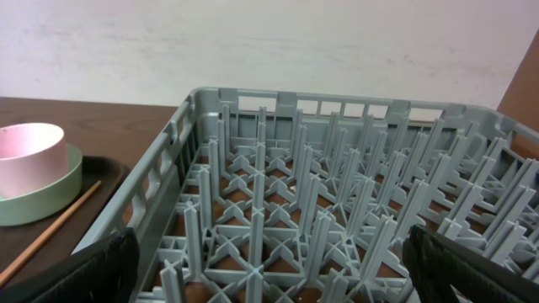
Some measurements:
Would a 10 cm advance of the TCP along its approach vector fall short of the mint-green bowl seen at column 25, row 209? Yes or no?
Yes.
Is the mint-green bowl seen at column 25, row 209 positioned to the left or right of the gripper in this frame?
left
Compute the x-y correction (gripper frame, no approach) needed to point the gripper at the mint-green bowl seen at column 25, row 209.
24.9 cm to the left, then 9.9 cm down.
